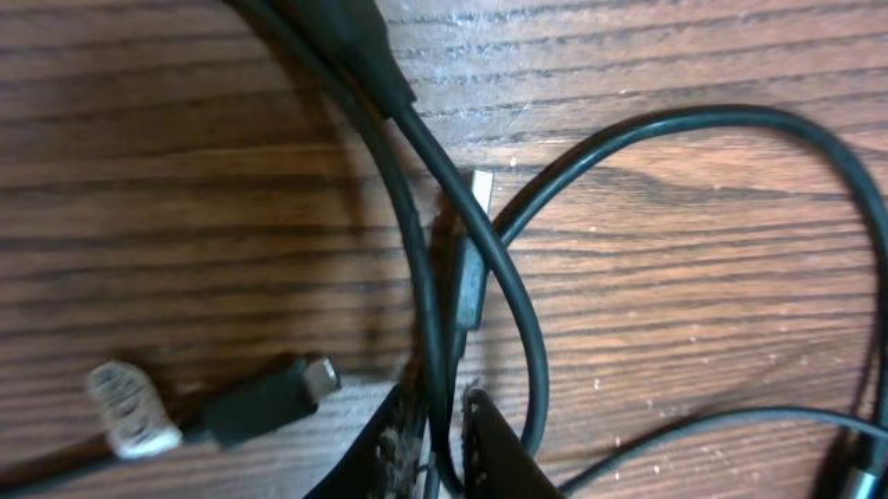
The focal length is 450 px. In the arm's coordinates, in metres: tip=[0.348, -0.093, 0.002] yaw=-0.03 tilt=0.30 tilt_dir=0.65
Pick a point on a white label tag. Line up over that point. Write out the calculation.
White label tag: pixel (143, 434)
Going straight down, the gripper lands at: (440, 409)
Error right in the picture ≈ -0.059 m
Error up in the picture ≈ 0.000 m
Picture right, in the arm's axes = (cos(yaw), sin(yaw)) = (cos(-0.03), sin(-0.03)) = (1.000, -0.030)
Picture up, in the arm's axes = (-sin(yaw), cos(yaw)) = (0.030, 1.000)
Move = error right · picture right + error up · picture up = -0.059 · (1.000, -0.030) + 0.000 · (0.030, 1.000) = (-0.059, 0.002) m
New position = tip + move = (0.348, -0.093) + (-0.059, 0.002) = (0.289, -0.091) m
Distance to move = √((-0.059)² + 0.002²) = 0.059 m
Lined up to begin with (within 0.02 m)? 0.059 ≥ 0.02, so no
